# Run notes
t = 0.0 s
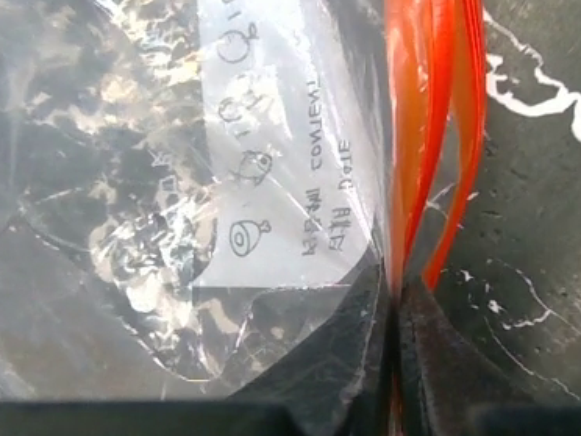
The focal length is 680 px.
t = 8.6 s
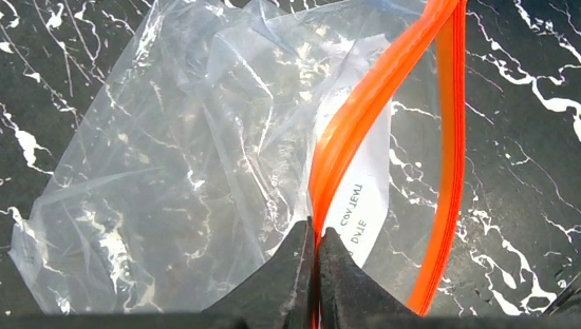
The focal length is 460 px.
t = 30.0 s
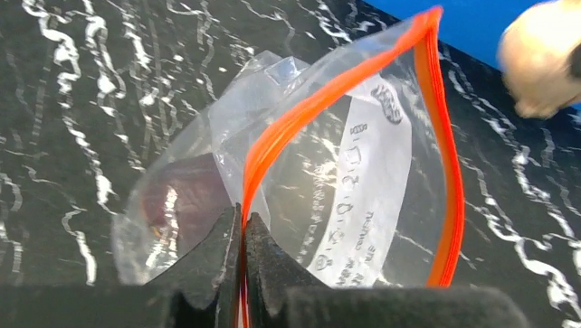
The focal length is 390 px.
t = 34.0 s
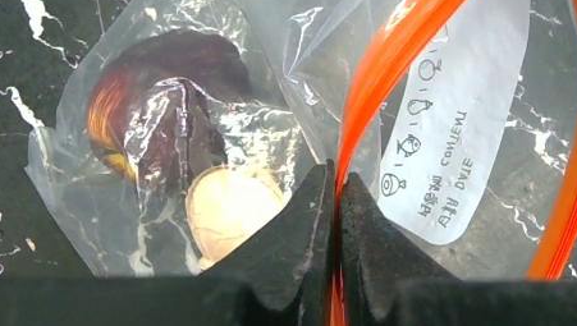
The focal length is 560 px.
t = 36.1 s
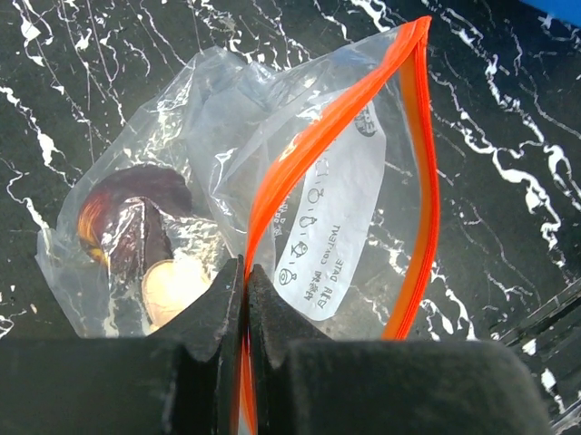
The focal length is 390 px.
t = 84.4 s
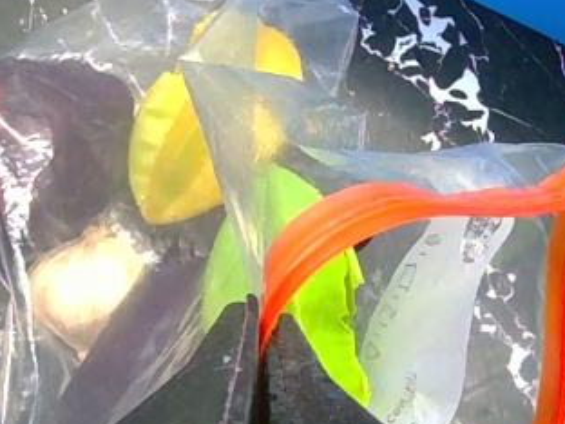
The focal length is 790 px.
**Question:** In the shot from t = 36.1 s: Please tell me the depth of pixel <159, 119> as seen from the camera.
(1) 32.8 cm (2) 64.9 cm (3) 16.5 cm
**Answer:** (1) 32.8 cm

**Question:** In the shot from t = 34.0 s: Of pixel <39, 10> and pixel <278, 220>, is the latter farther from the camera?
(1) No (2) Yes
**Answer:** (1) No

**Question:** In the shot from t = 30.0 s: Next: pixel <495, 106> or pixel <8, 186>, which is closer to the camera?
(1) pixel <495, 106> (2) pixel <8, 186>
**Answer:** (2) pixel <8, 186>

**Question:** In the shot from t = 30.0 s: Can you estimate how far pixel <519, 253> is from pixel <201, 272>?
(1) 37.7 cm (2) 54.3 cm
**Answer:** (1) 37.7 cm

